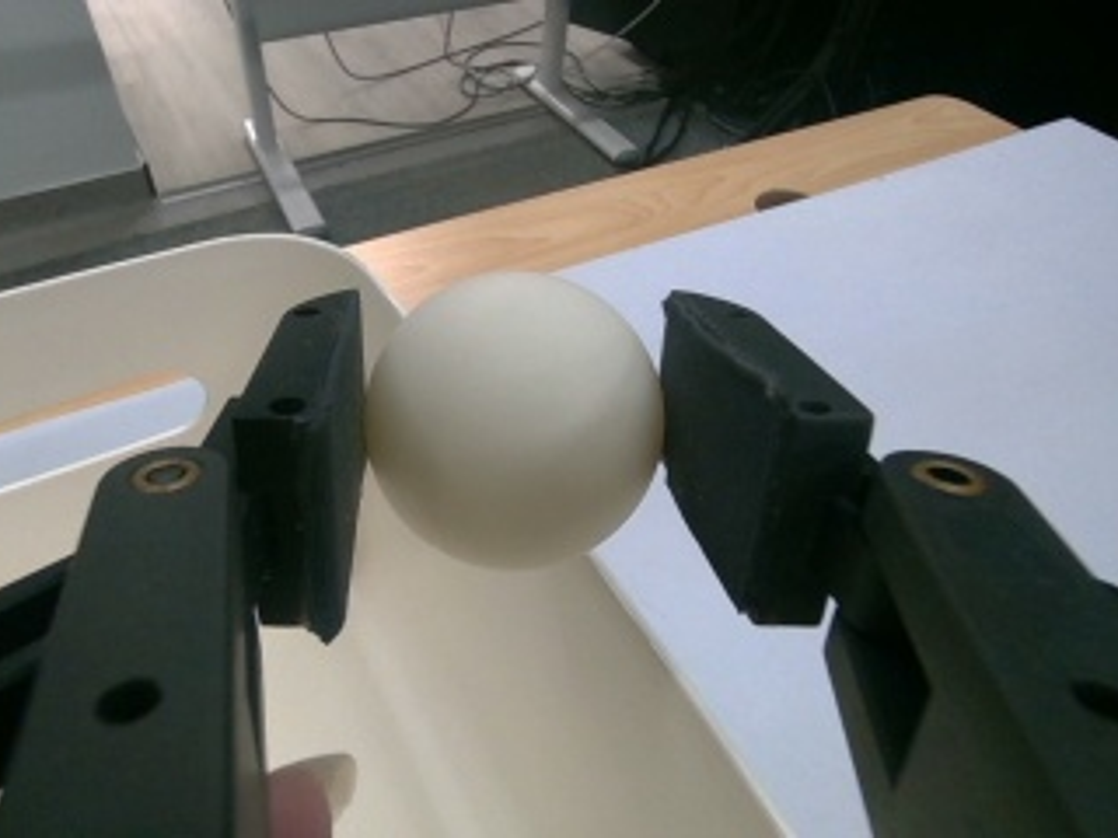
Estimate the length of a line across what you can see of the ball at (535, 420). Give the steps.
Actual size ~ 4.3 cm
Opposite edges: (372, 420), (662, 420)
Size in the image = 662 - 372 = 290 px
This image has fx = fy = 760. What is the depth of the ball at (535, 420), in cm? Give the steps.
Depth = focal length * actual size / size in the image = 760 * 4.3 / 290 = 11.3 cm
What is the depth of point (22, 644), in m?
0.075
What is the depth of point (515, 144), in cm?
197.5
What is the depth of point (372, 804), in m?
0.243
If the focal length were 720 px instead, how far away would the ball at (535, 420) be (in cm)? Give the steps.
Depth = focal length * actual size / size in the image = 720 * 4.3 / 290 = 10.7 cm
